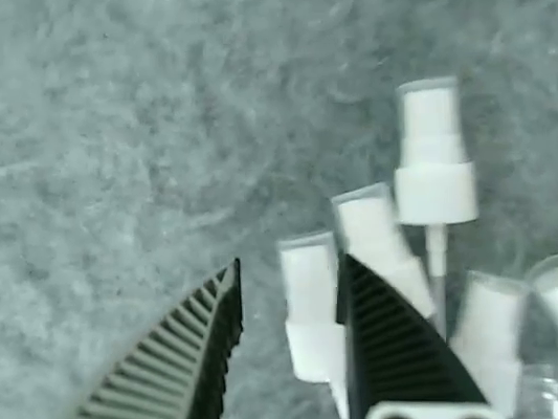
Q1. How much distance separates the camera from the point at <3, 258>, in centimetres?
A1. 15 centimetres.

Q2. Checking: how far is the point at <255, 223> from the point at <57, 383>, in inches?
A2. 3 inches.

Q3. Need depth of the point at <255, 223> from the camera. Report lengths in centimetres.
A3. 15 centimetres.

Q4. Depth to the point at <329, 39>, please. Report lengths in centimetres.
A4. 15 centimetres.

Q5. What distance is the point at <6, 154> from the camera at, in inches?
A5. 6 inches.

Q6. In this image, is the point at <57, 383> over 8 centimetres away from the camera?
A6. Yes.

